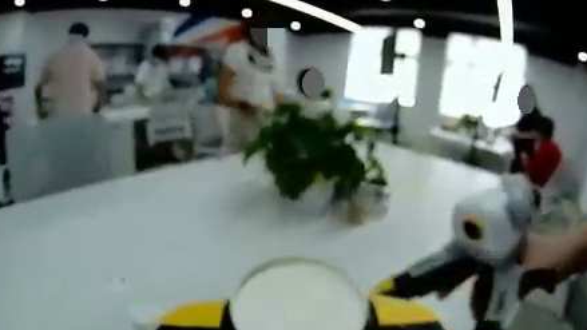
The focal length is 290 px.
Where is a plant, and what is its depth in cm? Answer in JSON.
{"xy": [305, 147], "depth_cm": 71.4}
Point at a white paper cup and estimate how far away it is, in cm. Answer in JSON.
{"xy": [298, 314], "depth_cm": 9.4}
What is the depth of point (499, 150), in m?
2.365
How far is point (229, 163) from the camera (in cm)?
124.8
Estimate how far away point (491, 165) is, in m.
2.389
